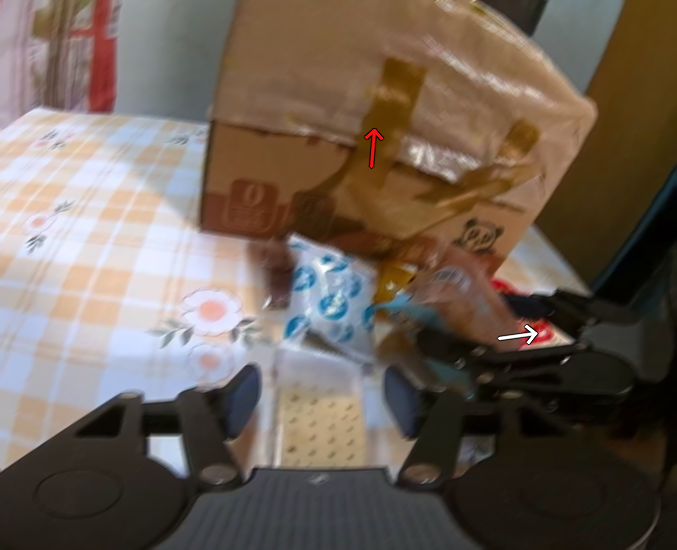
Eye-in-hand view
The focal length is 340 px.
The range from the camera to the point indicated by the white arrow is 0.27 meters.
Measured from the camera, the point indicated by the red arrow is 0.21 meters away.
